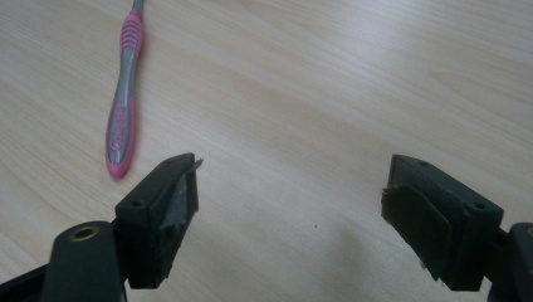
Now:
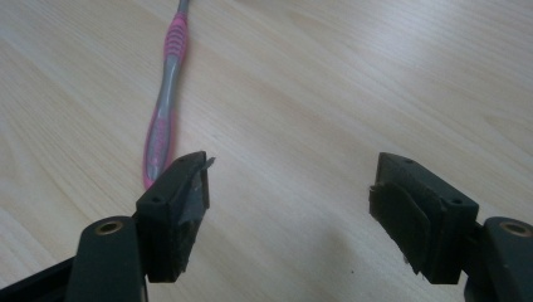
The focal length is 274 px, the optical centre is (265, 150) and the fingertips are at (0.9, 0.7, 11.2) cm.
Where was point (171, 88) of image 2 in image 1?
[130, 79]
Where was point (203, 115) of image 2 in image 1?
[164, 101]
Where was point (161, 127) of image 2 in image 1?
[120, 114]
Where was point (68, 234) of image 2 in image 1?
[36, 226]
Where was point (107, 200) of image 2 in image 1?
[73, 189]
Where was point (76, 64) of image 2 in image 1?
[34, 68]
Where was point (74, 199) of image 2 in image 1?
[40, 192]
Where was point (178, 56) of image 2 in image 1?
[134, 48]
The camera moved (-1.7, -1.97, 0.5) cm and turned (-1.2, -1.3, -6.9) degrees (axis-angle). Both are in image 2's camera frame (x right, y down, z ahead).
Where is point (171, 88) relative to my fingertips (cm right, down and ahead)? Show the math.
In image 1: (130, 79)
Lens distortion: small
Corrected for the turn = (130, 79) rotated by (1.2, 1.3, 6.9) degrees = (147, 58)
Shift in y = 58 − 88 = -30 px
Pixels from centre = 58 − 150 = -92 px
Depth = (focal length × move down − pixels from centre × move ahead) ÷ shift = (274 × (-1.97) − (-92) × 0.5) ÷ (-30) = (-539.78 − (-46)) ÷ (-30) = -493.78 ÷ (-30) = 16.5 cm
Right of the camera = (x − centre x) × depth ÷ focal length = (171 − 265) × 16.5 ÷ 274 = -5.7 cm
Down from the camera = (y − centre y) × depth ÷ focal length = (88 − 150) × 16.5 ÷ 274 = -3.7 cm
From the fingertips = (right, down, depth) − fingertips = (-5.7, -3.7, 16.5) − (0.9, 0.7, 11.2) = (-6.6, -4.4, 5.3) cm
Would closing now pinch that exact spot? no
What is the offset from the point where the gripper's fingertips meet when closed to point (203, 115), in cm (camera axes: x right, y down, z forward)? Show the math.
In image 1: (164, 101)
Lens distortion: small
Corrected for the turn = (164, 101) rotated by (1.2, 1.3, 6.9) degrees = (177, 84)
Shift in y = 84 − 115 = -31 px
Pixels from centre = 84 − 150 = -66 px
Depth = (focal length × move down − pixels from centre × move ahead) ÷ shift = (274 × (-1.97) − (-66) × 0.5) ÷ (-31) = (-539.78 − (-33)) ÷ (-31) = -506.78 ÷ (-31) = 16.3 cm
Right of the camera = (x − centre x) × depth ÷ focal length = (203 − 265) × 16.3 ÷ 274 = -3.7 cm
Down from the camera = (y − centre y) × depth ÷ focal length = (115 − 150) × 16.3 ÷ 274 = -2.1 cm
From the fingertips = (right, down, depth) − fingertips = (-3.7, -2.1, 16.3) − (0.9, 0.7, 11.2) = (-4.6, -2.8, 5.1) cm
Would closing now pinch that exact spot? no
